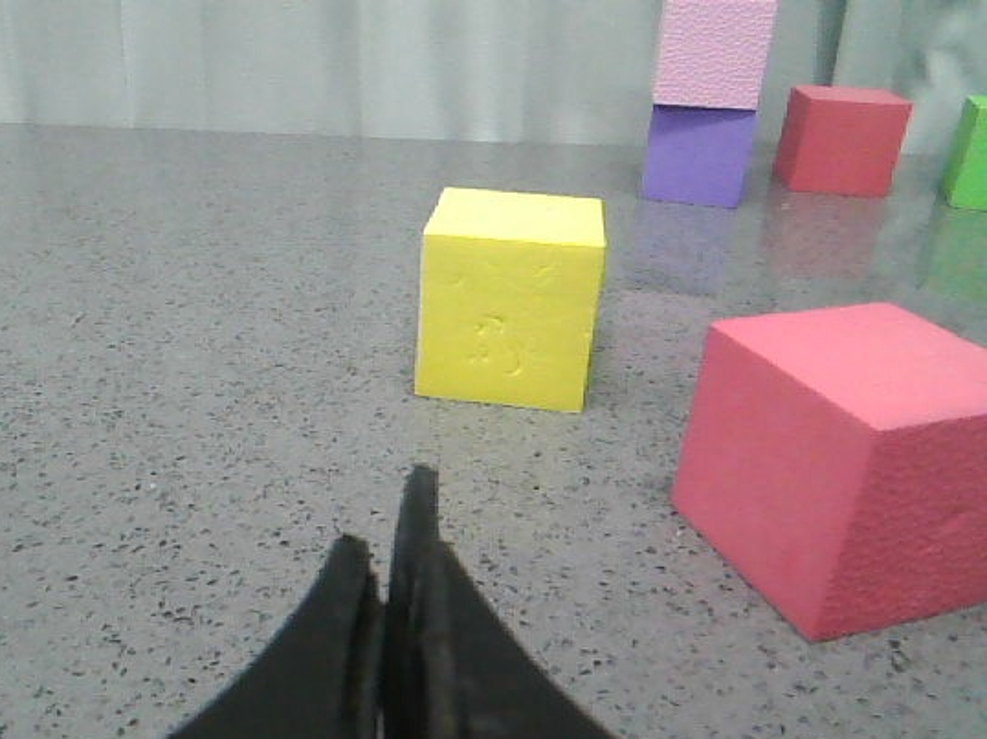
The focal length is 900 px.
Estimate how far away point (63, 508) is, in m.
0.26
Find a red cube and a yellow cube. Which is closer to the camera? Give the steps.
Red cube: at (841, 461), depth: about 20.2 cm
Yellow cube: at (512, 296), depth: about 30.2 cm
Comparison: 20.2 < 30.2
Answer: red cube
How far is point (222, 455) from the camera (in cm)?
28.5
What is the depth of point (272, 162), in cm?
63.8
